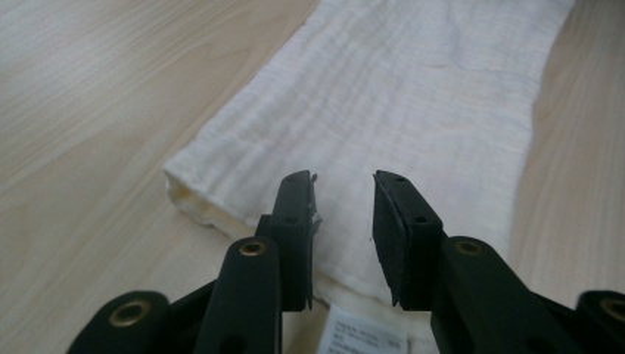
<question>Which one is more distant from the lens: the spot at 241,117 or the spot at 301,58?</question>
<answer>The spot at 301,58.</answer>
<question>How far is the spot at 482,168 away from the sewn-in care label located at 361,332? A rough figure will do.</question>
<answer>103 mm.</answer>
<question>Which one is less deep in the scene, the sewn-in care label located at 361,332 or the spot at 482,168?</question>
<answer>The sewn-in care label located at 361,332.</answer>
<question>the depth at the spot at 333,64? A rough figure will do.</question>
<answer>182 mm.</answer>
